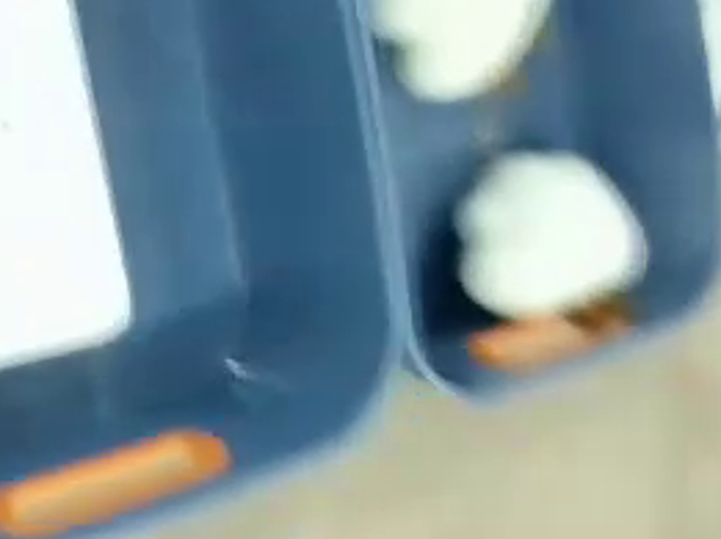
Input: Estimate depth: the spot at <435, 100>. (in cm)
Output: 44.9 cm
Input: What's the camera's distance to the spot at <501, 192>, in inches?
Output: 16.7 in
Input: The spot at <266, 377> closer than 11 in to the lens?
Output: no
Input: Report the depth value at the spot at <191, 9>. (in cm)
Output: 37.1 cm
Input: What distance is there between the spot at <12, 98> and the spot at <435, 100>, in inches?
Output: 9.1 in
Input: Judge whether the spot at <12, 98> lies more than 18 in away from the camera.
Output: no
